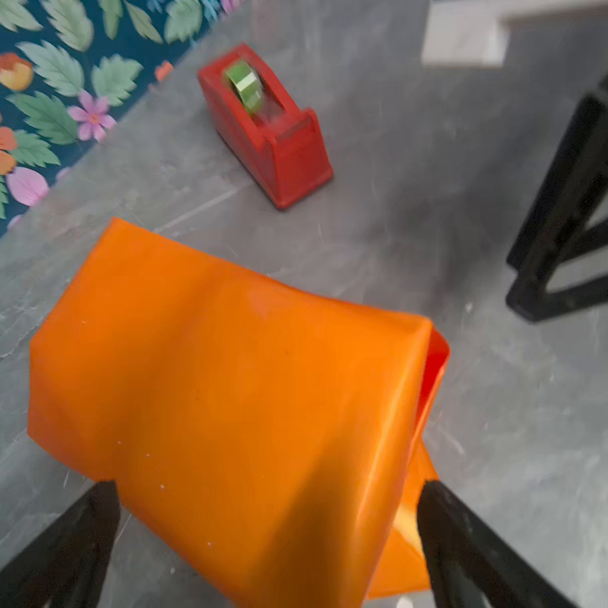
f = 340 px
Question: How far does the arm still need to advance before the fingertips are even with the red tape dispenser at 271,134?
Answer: 0.249 m along the approach axis.

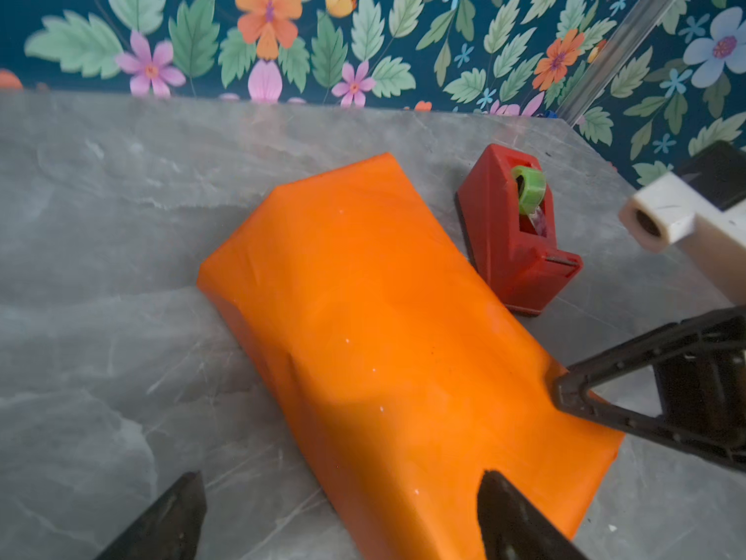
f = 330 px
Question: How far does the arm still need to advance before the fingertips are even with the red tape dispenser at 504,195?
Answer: 0.260 m along the approach axis.

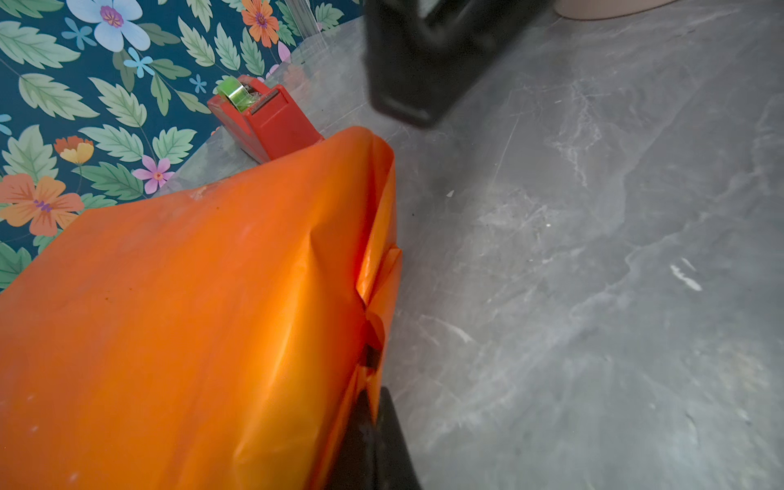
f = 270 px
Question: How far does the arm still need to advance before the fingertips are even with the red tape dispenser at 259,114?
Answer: 0.208 m along the approach axis.

